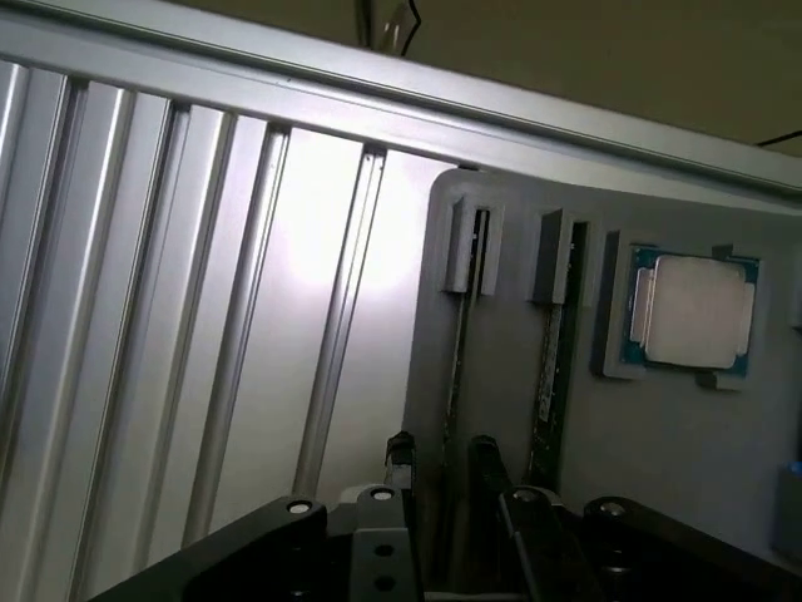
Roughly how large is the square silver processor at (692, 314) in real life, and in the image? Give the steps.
True span ≈ 4.2 cm
Edge pixels: (686, 365), (699, 259)
Span in the image = sqrt((699 - 686)^2 + (365 - 259)^2) = 107 px
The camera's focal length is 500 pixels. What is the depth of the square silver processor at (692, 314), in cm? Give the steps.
Distance from the camera = focal length * true span / span in the image = 500 * 4.2 / 107 = 19.6 cm
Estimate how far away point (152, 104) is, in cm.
19.3
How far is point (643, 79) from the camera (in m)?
1.01
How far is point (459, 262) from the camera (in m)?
0.18
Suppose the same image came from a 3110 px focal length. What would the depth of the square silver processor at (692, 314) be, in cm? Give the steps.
Distance from the camera = focal length * true span / span in the image = 3110 * 4.2 / 107 = 122.1 cm
